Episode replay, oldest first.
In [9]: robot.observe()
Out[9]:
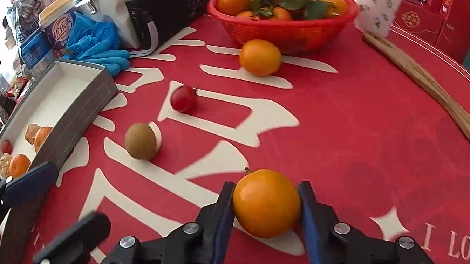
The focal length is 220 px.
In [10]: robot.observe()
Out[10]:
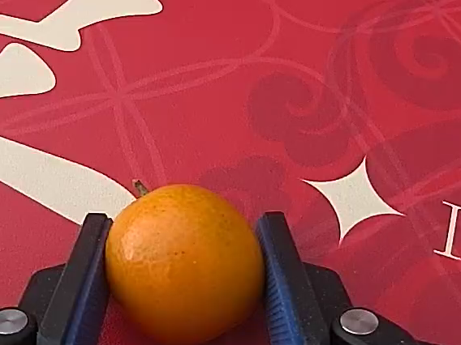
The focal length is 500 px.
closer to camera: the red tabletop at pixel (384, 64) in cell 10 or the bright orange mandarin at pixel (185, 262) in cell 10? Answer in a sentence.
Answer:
The red tabletop at pixel (384, 64) in cell 10 and the bright orange mandarin at pixel (185, 262) in cell 10 differ in depth, and the closer of them is the bright orange mandarin.
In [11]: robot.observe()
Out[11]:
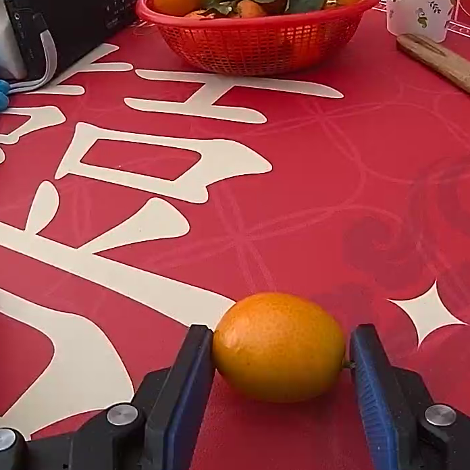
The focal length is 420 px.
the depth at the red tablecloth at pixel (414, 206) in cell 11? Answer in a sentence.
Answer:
The red tablecloth at pixel (414, 206) in cell 11 lies at roughly 17.6 centimeters from the camera.
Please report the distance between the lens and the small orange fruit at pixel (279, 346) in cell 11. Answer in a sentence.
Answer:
From the look of it, the small orange fruit at pixel (279, 346) in cell 11 is 10.4 centimeters from the camera.
